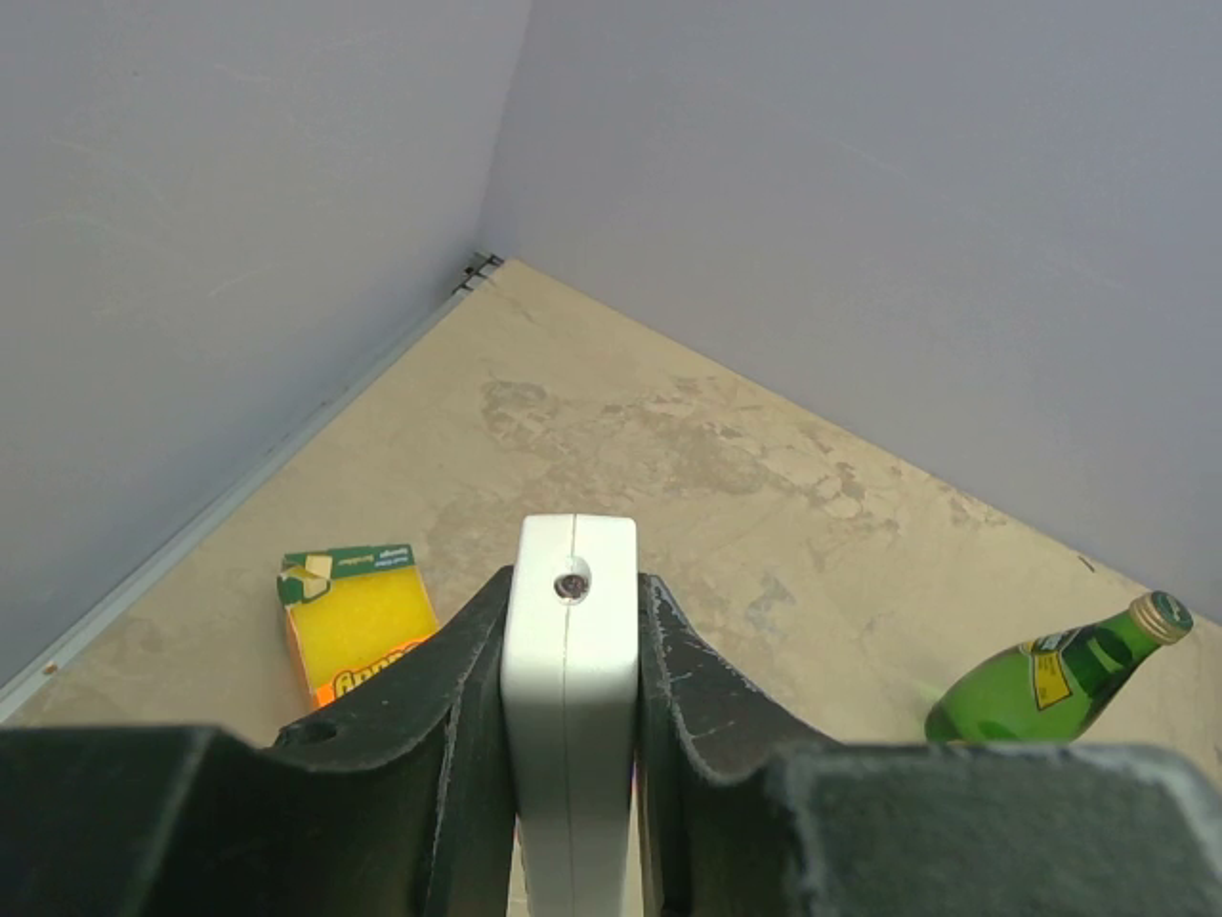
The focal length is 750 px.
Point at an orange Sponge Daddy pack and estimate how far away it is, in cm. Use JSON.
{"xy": [358, 606], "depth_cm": 39.8}
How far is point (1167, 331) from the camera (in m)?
0.603
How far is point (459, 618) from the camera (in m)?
0.113
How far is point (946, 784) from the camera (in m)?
0.032
